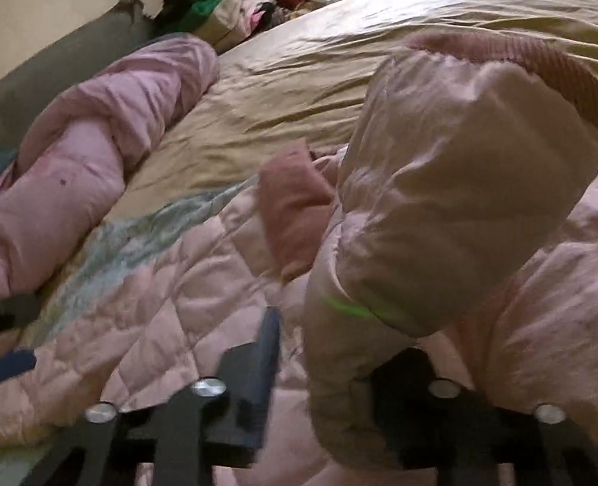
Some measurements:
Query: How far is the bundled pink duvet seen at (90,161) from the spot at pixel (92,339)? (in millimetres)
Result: Around 510 mm.
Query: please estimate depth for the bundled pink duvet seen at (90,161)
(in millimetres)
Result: Somewhere near 695 mm.
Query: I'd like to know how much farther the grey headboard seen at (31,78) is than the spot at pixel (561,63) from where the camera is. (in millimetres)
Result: Roughly 1067 mm.
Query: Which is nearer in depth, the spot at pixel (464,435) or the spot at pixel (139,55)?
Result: The spot at pixel (464,435) is nearer.
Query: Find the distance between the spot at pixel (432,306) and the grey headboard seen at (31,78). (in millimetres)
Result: About 1747 mm apart.
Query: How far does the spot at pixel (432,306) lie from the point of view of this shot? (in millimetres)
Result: I'd estimate 77 mm.
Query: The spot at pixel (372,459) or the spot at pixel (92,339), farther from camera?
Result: the spot at pixel (92,339)
